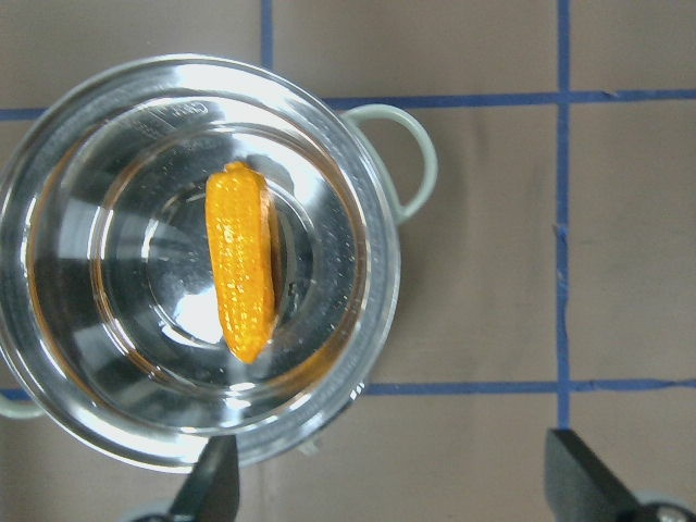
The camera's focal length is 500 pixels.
What is the depth value of pixel [313, 98], in cm?
Answer:
approx. 28.3 cm
What's the depth of pixel [648, 408] in this frame, in cm?
Answer:
approx. 40.9 cm
What is the distance between pixel [660, 343] and pixel [617, 442], measured point to point, in cm?
Answer:
approx. 8.8 cm
Estimate how far from the lens pixel [617, 442] is. (in cm)
Answer:
approx. 41.0 cm
Let me check the distance from pixel [648, 408] to pixel [313, 98]. (in cm)
Answer:
approx. 36.1 cm
Could you estimate how far pixel [508, 122] is from the camera, in cm?
Answer:
approx. 40.5 cm
